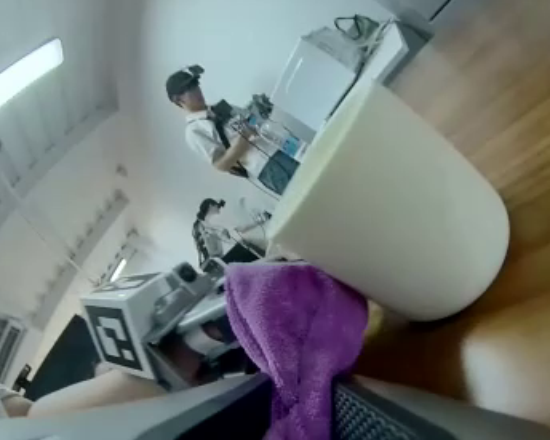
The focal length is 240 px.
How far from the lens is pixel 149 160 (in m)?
3.206

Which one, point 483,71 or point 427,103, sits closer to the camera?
point 483,71

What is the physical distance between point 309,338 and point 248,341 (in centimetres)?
2.7

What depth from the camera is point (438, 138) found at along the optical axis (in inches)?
3.40

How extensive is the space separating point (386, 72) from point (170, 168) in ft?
10.252

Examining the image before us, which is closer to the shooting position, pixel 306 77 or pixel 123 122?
pixel 306 77

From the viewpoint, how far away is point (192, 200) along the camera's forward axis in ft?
11.329

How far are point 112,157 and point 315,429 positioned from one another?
13.861ft

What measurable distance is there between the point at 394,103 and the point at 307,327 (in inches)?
3.84

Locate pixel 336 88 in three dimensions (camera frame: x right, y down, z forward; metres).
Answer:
(0.238, -0.542, 0.929)

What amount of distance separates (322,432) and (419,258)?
8.4 cm

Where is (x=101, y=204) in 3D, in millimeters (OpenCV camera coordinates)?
(-2840, -336, 3623)

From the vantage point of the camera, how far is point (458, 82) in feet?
0.721

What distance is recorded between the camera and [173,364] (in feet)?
0.507

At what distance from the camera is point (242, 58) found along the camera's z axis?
186.2cm

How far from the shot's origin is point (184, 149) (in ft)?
9.228

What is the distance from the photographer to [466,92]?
0.645ft

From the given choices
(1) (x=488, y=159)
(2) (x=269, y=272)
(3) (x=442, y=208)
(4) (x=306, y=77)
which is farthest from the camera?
(4) (x=306, y=77)

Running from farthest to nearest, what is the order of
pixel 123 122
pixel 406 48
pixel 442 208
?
pixel 123 122 → pixel 406 48 → pixel 442 208

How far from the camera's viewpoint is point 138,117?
2.720m

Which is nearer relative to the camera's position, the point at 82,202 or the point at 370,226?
the point at 370,226

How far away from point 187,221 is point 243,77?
2538 mm

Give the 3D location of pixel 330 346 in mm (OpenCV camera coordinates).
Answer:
(23, 54, 92)
